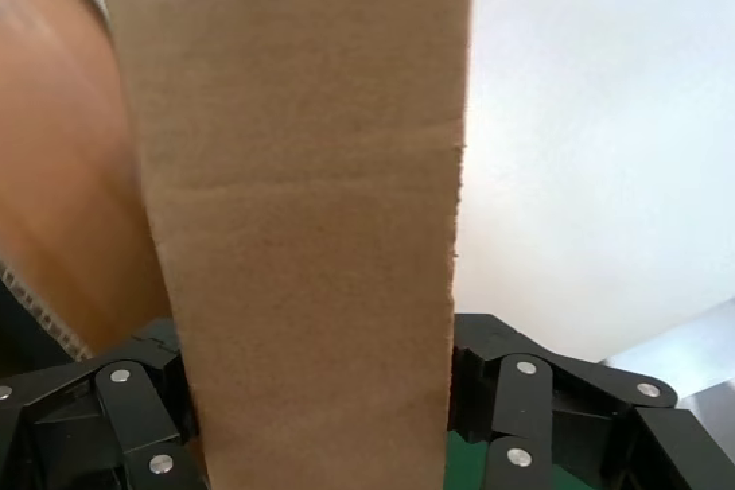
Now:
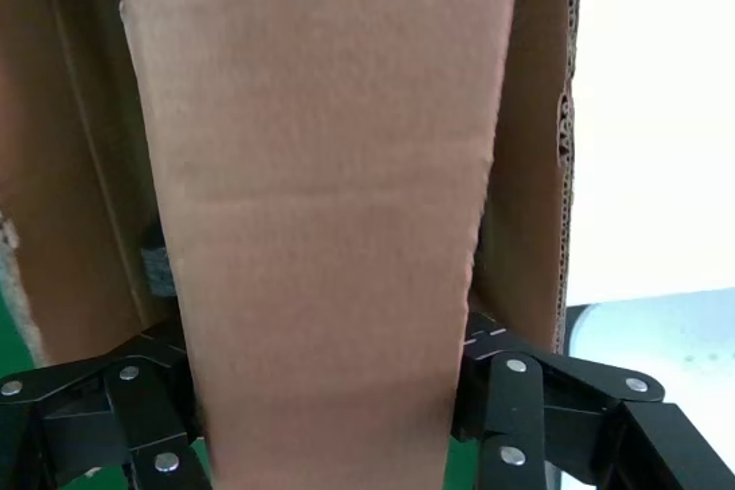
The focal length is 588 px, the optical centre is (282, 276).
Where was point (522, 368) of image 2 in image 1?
on the gripper
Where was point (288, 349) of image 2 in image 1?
moved
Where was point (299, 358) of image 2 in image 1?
moved
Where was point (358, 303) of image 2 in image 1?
moved
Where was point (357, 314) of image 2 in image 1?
moved
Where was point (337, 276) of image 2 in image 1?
moved
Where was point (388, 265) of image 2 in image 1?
moved
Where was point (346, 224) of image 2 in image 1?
moved
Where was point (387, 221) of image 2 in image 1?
moved
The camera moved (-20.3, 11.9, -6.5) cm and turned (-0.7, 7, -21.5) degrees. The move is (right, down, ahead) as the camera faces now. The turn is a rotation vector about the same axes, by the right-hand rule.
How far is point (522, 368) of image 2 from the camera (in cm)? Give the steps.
Same point in image 1: it moves with the camera, so can't triangulate
Depth by eye ≈ 12.3 cm
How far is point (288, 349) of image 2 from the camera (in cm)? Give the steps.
Same point in image 1: it moved, so can't triangulate
Depth by eye ≈ 12.0 cm
